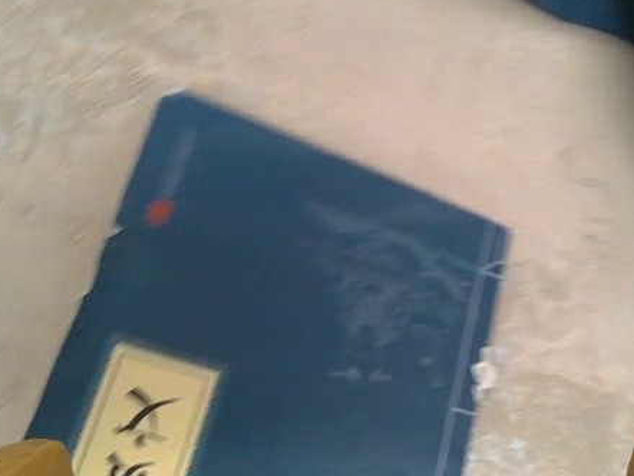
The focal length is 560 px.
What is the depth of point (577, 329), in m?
0.212
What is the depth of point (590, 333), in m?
0.213
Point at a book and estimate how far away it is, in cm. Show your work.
Position in the image: (303, 373)
Opposite edges: (67, 337), (471, 417)
Span in pixels = √((471 − 67)² + (417 − 337)²) = 412 px
True span ≈ 12.8 cm
Distance from the camera = focal length × true span / span in pixels = 560 × 12.8 / 412 = 17.4 cm
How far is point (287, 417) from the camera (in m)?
0.170
